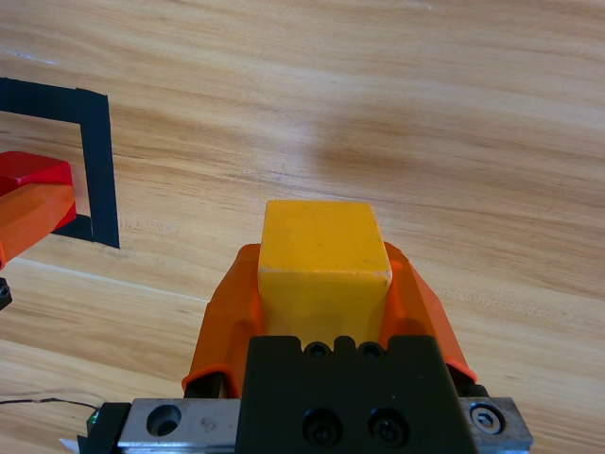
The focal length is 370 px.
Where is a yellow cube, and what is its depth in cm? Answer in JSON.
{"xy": [321, 250], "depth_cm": 12.1}
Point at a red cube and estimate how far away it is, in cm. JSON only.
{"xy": [34, 171], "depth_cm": 21.2}
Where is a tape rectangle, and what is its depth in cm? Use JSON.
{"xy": [98, 162], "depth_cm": 23.2}
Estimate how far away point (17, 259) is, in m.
0.278
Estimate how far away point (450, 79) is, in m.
0.181
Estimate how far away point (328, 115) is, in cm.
19.8
